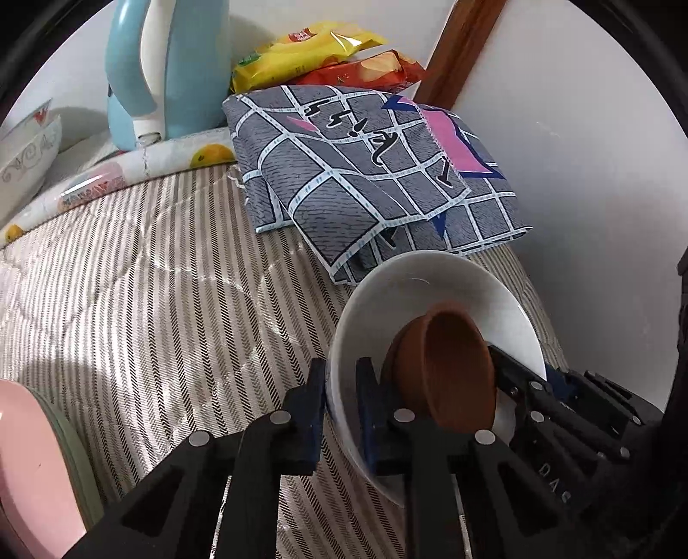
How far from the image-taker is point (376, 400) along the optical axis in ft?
0.283

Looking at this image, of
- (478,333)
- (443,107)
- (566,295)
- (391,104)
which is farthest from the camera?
(443,107)

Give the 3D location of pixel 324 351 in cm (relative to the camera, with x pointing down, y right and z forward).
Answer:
(3.0, -0.9, 14.8)

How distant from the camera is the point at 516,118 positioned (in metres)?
0.267

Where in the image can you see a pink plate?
(30, 473)

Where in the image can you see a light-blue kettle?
[172, 69]

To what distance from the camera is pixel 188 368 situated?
0.403ft

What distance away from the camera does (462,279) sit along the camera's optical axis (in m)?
0.133

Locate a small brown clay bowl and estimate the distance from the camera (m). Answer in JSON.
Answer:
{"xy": [452, 366], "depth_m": 0.126}

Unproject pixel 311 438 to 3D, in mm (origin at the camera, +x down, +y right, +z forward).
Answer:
(42, -9, 71)

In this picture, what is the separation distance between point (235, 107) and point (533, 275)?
0.442m

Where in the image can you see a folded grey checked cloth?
[366, 172]

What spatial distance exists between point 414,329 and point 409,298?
0.98 inches

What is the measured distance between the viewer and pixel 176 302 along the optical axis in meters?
0.137

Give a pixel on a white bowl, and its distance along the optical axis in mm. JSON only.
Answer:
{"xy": [439, 284], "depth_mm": 134}

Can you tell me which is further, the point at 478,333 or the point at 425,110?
the point at 425,110

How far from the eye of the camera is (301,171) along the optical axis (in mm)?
132

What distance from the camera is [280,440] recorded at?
0.069 meters

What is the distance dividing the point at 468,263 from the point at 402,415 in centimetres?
8.8

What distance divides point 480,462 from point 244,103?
237 mm

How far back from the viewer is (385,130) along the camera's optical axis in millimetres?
194

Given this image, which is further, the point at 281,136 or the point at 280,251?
the point at 280,251
